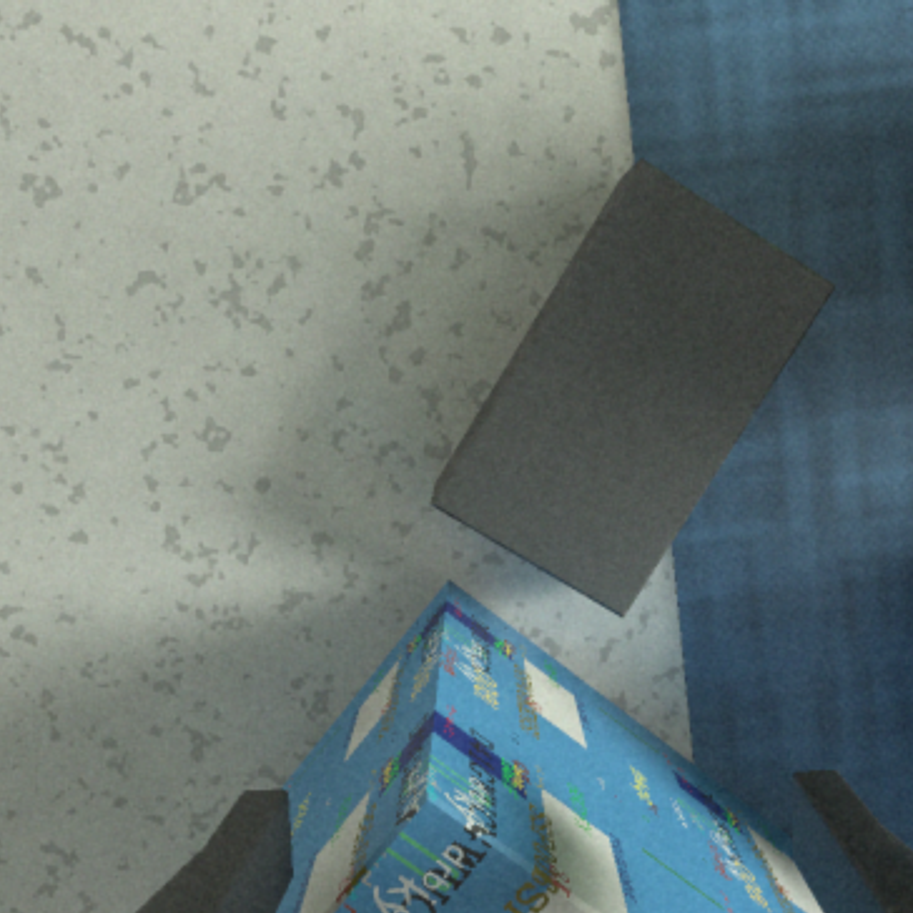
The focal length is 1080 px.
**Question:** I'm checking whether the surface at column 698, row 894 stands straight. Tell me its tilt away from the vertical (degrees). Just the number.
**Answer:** 0

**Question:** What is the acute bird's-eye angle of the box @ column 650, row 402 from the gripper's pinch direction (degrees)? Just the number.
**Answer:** 56

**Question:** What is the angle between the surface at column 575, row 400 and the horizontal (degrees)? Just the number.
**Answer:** 0

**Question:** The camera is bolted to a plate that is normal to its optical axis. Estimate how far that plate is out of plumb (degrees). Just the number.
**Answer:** 82

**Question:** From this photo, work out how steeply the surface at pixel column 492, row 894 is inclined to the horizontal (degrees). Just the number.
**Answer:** 0

